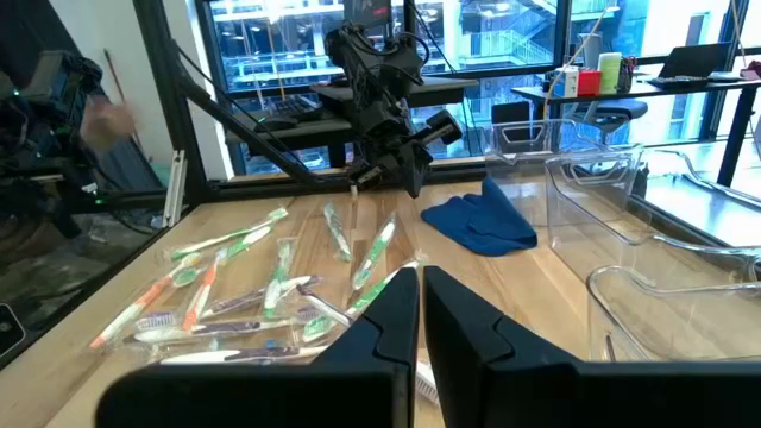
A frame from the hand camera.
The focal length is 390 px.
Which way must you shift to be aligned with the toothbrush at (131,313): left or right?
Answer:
left
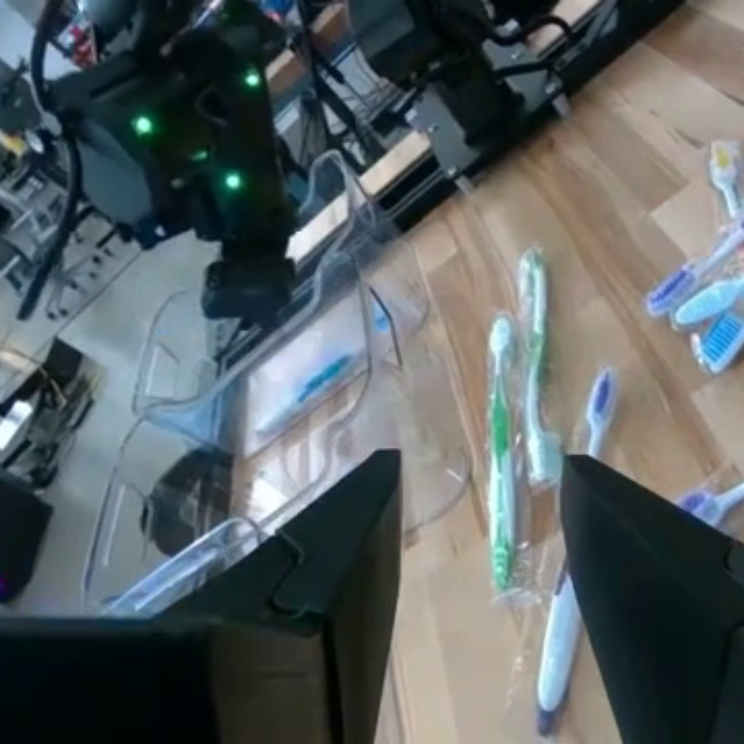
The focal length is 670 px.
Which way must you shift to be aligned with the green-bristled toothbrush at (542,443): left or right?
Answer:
right
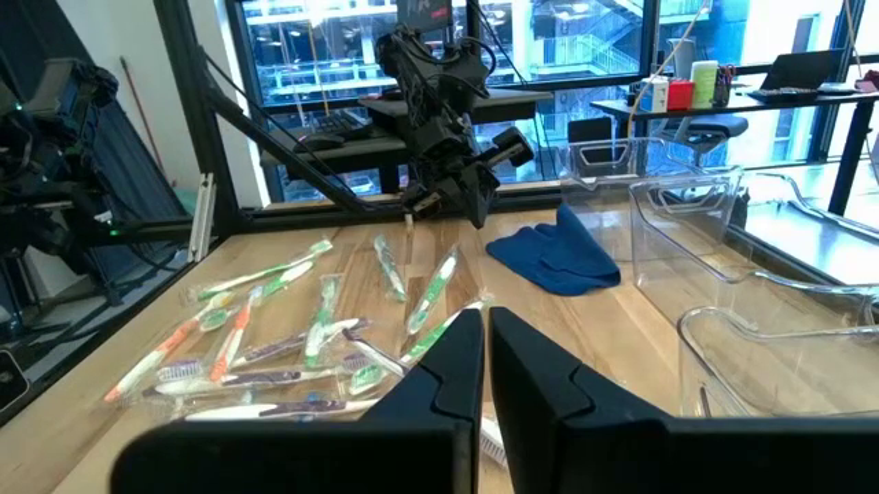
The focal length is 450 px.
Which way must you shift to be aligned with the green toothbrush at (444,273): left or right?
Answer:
left
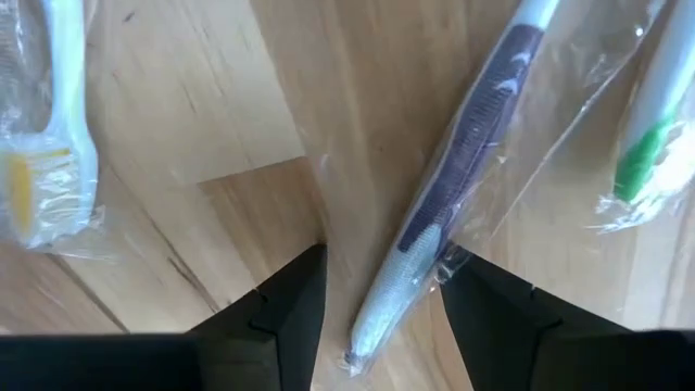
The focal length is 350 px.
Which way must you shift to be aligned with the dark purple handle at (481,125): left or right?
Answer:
right
